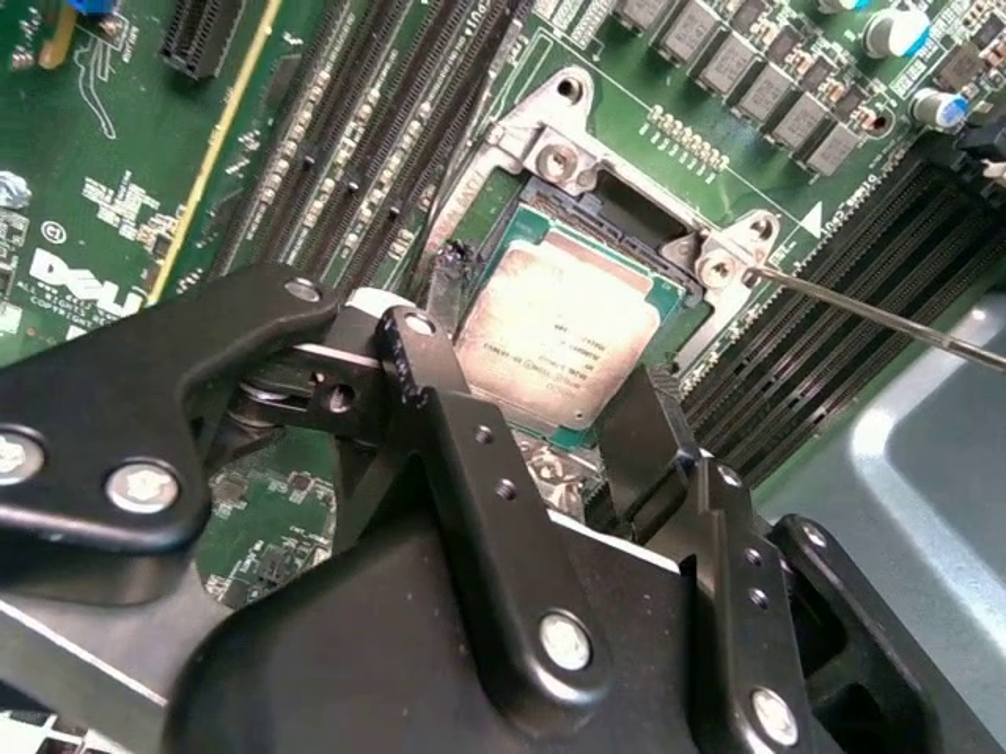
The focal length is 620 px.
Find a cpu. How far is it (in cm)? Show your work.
Position in the image: (550, 314)
Edges: (511, 405), (597, 264)
Apparent span = sqrt((597 - 511)^2 + (405 - 264)^2) = 165 px
Physical span: about 4.1 cm
Depth = focal length * physical span / apparent span = 620 * 4.1 / 165 = 15.4 cm
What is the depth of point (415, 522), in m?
0.078
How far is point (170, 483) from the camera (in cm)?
6.3
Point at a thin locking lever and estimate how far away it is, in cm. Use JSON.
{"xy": [881, 314], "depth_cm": 11.3}
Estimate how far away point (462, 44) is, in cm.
12.4
